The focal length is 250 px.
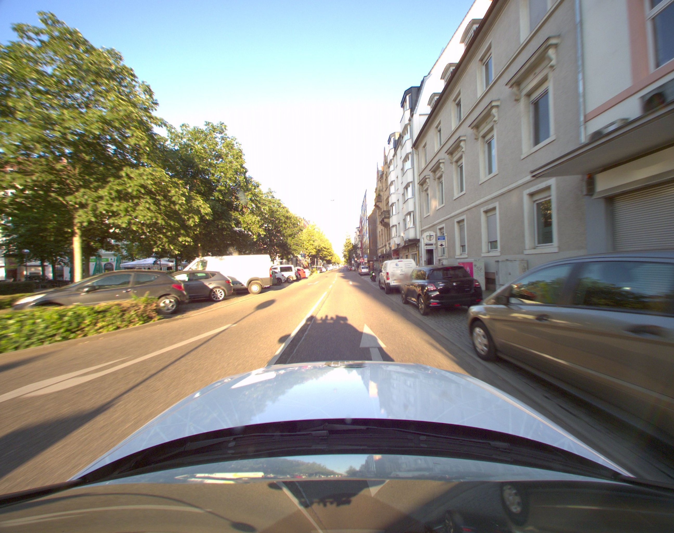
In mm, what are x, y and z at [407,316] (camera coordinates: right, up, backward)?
(2019, -1556, -7724)

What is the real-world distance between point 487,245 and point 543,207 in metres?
3.06

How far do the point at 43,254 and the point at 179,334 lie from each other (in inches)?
1356

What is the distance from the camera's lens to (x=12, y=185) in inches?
290

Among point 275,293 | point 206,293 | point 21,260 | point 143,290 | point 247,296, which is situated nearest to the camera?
point 143,290

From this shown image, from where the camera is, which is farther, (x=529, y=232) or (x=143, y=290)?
(x=529, y=232)

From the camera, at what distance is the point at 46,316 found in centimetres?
532

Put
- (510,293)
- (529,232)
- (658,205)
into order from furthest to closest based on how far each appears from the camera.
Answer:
(529,232) → (658,205) → (510,293)

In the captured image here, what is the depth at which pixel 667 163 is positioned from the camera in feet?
16.5

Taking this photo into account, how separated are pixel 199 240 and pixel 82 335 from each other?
32.8 feet

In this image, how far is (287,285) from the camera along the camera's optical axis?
22.0 meters

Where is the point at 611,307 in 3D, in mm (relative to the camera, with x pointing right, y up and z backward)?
(2264, -350, -2114)

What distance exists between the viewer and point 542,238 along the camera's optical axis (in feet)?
29.9

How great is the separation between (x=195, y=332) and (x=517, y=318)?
648 cm

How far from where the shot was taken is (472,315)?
13.7 feet

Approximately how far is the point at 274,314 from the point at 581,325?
24.7ft

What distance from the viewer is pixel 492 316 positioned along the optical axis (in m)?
3.74

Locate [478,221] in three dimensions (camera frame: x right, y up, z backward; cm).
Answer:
(682, 212, -1257)

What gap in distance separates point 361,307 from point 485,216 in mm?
7693

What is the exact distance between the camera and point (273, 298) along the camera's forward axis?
12826 mm

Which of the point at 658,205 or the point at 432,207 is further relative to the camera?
the point at 432,207

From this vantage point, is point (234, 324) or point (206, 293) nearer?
point (234, 324)

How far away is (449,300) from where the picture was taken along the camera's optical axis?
713cm
